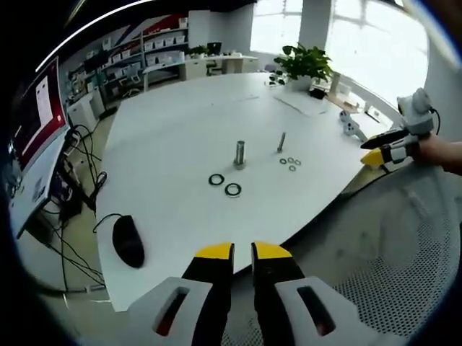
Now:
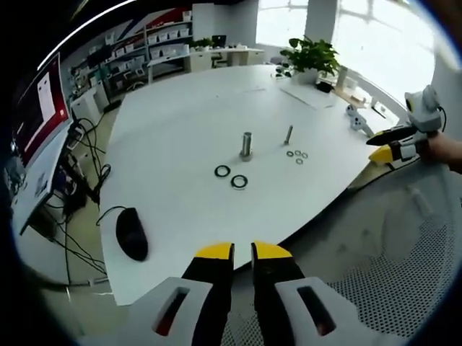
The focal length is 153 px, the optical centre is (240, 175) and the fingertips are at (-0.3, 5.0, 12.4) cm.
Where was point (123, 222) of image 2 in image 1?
[120, 229]
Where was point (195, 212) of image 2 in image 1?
[191, 219]
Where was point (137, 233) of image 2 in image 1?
[134, 241]
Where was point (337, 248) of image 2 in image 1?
[334, 252]
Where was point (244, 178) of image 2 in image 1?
[237, 186]
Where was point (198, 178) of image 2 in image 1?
[192, 186]
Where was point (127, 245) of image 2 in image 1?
[124, 252]
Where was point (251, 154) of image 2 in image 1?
[245, 162]
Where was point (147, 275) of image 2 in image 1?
[144, 281]
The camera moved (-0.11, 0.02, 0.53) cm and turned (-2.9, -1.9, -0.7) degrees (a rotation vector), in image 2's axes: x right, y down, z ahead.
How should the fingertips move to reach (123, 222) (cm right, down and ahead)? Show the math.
Same point in image 1: (120, 229)
Lens distortion: too large to triangulate
Depth: about 22.5 cm
Right of the camera: about -22.8 cm
Down from the camera: about 9.2 cm
Offset = (right, down, depth) - fingertips = (-22.8, 9.2, 22.5) - (-0.3, 5.0, 12.4) = (-22.5, 4.2, 10.1) cm
Between the fingers? no
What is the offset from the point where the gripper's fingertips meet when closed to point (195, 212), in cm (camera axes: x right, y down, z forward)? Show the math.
Same point in image 1: (191, 219)
Lens distortion: small
Corrected for the turn = (191, 219) rotated by (2.9, 1.9, 0.7) degrees = (197, 210)
Disparity in x = 197 - 195 = 2 px, too small to triangulate
Depth: about 27.5 cm
Right of the camera: about -8.3 cm
Down from the camera: about 7.0 cm
Offset = (right, down, depth) - fingertips = (-8.3, 7.0, 27.5) - (-0.3, 5.0, 12.4) = (-8.0, 2.0, 15.1) cm
Between the fingers? no
